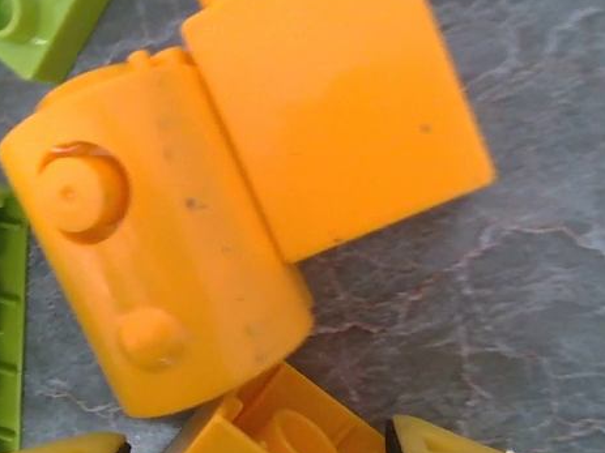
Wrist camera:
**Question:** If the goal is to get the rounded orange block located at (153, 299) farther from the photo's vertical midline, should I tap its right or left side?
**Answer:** right

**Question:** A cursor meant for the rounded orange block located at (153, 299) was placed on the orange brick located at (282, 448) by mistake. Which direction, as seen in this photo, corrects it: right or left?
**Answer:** left

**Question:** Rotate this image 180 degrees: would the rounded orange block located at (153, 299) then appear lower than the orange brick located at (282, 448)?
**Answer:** yes

